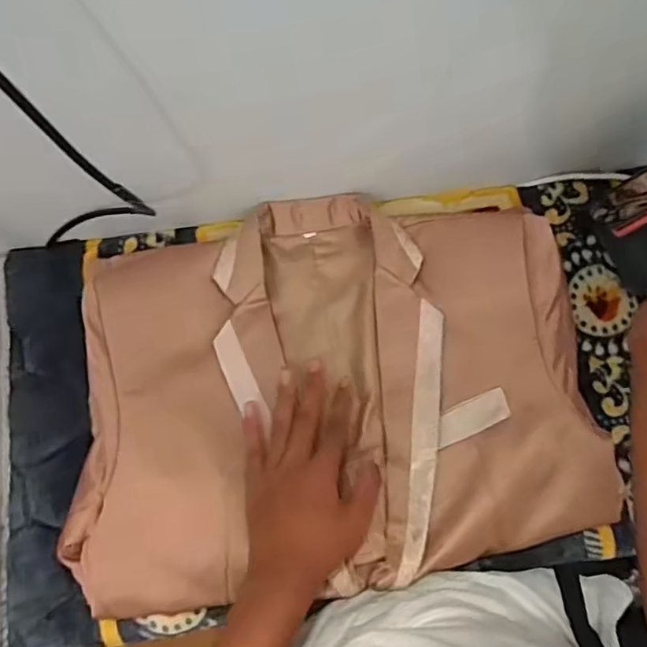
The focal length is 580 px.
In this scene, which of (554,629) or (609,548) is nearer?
(554,629)

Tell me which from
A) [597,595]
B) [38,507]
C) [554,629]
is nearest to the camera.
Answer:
[554,629]

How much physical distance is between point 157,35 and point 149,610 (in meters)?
0.847

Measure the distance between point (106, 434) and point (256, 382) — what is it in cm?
14.1

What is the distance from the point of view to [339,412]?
537mm

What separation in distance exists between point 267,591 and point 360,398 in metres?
0.188

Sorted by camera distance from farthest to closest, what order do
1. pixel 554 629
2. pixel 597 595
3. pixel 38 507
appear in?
1. pixel 38 507
2. pixel 597 595
3. pixel 554 629

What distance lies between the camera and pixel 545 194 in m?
0.635

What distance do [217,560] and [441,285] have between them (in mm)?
342

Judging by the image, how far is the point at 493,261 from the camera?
57.4 cm

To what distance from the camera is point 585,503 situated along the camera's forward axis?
0.524 meters

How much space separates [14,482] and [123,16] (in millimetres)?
725

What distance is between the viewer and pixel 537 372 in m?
0.545

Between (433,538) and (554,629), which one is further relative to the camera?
(433,538)

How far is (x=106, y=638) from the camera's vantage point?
0.561 metres

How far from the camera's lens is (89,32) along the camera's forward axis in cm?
90.2

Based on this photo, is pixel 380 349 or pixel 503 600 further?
pixel 380 349

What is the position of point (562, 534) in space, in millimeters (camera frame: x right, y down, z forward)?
(222, 196, 526)

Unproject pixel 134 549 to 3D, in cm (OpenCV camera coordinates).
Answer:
(-16.7, 20.0, 53.5)

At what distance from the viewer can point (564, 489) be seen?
52.6 cm

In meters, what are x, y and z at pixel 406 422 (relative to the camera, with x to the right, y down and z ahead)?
(0.083, 0.097, 0.566)

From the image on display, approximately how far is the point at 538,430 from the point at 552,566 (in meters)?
0.134

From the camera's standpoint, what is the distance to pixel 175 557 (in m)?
0.540
